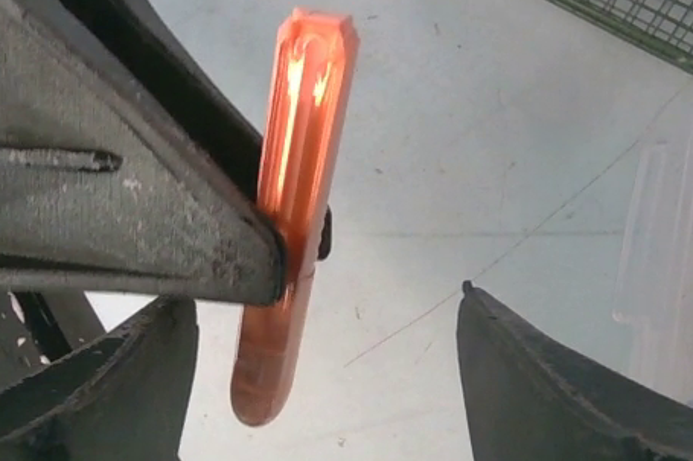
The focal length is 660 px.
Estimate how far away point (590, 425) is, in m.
0.075
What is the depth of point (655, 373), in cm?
24.0
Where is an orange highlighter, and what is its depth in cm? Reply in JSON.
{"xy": [316, 49], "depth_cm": 10.7}
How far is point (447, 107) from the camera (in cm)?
35.5
